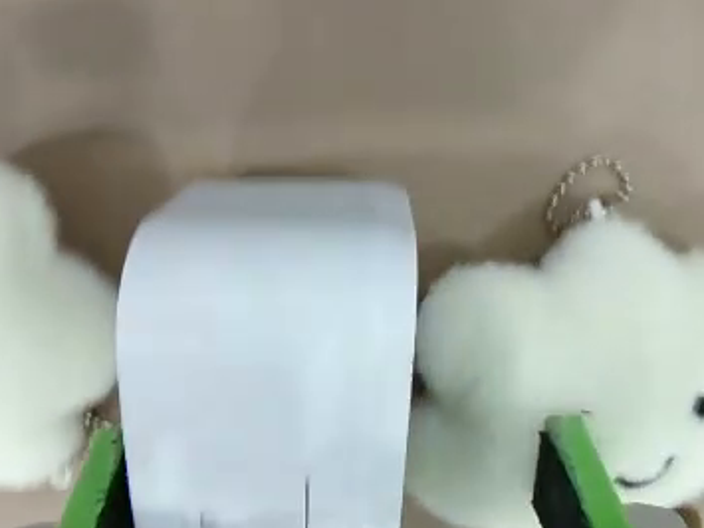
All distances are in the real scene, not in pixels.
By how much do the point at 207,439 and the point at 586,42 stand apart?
0.410 feet

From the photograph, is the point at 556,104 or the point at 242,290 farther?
the point at 556,104

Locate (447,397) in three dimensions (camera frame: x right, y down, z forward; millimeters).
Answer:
(21, 30, 156)

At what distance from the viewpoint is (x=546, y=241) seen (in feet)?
0.58

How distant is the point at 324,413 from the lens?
0.370 ft

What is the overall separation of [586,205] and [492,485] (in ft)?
0.24

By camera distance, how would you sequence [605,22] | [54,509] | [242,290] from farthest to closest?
[54,509] > [605,22] > [242,290]

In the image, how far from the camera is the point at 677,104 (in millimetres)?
167

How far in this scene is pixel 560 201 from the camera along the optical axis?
6.85 inches

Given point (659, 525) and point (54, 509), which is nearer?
point (659, 525)

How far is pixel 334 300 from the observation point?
0.11m

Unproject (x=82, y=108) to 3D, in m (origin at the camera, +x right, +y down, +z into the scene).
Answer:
(-0.066, -0.038, 0.164)

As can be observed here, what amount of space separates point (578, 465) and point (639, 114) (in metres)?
0.09

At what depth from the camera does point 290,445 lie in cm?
11.4

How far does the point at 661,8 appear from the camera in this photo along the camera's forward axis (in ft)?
0.53

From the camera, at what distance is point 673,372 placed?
5.65 inches

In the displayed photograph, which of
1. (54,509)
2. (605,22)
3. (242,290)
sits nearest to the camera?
(242,290)

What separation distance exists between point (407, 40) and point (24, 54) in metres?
0.09

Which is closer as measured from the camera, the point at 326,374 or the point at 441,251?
the point at 326,374

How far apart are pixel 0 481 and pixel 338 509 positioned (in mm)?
94

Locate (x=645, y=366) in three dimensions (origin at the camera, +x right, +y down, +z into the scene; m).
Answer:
(0.062, 0.022, 0.143)

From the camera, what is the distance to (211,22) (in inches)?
6.27

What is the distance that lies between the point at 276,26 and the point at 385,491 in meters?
0.10
